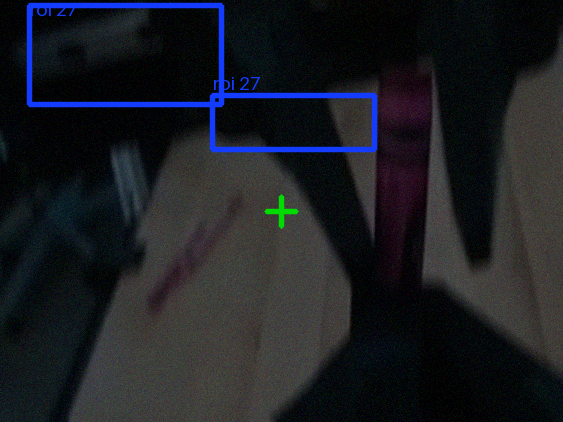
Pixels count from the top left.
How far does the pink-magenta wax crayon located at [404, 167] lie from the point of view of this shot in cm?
9.6

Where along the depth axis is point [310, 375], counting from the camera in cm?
39.3

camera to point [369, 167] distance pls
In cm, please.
50.1

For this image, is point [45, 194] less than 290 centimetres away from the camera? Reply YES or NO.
YES

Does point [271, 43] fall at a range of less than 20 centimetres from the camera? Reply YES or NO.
YES

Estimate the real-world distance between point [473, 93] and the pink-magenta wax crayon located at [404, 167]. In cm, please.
1.9

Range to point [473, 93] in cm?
10.0

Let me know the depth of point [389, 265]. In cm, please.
9.9

